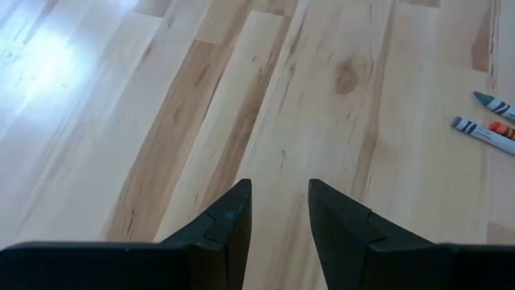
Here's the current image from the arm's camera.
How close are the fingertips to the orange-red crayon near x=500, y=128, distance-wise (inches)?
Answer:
Distance is 8 inches.
